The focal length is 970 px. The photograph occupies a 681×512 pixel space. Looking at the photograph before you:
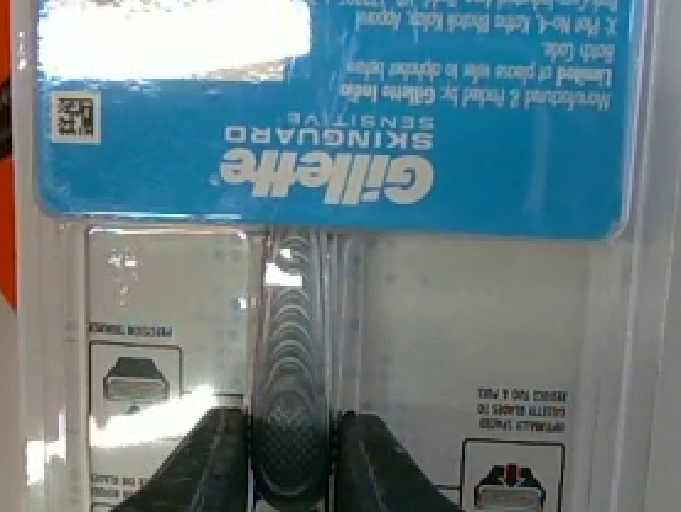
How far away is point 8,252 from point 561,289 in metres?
0.12

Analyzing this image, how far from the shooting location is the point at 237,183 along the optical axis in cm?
13.5

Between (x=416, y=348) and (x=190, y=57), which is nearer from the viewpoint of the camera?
(x=190, y=57)

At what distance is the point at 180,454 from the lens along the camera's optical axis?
118 millimetres

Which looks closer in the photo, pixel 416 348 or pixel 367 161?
pixel 367 161

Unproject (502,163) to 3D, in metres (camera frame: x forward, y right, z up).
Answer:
(0.130, 0.021, 0.012)

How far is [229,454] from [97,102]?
0.05 meters

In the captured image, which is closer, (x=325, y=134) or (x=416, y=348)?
(x=325, y=134)

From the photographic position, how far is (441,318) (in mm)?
152

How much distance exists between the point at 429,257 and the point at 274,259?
0.078ft

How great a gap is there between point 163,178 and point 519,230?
50mm

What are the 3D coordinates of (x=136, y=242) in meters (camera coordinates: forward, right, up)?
(0.152, -0.032, 0.002)

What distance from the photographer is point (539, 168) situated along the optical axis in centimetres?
13.0

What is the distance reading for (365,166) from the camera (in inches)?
5.22

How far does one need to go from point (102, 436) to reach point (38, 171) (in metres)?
0.05

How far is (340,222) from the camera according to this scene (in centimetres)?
13.4

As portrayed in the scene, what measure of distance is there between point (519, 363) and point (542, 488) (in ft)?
0.07

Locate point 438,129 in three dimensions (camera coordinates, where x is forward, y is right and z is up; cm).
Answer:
(13.0, 1.3, 1.7)

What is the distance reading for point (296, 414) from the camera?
145 millimetres

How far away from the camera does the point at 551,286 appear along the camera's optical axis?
152 mm

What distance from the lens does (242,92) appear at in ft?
0.43
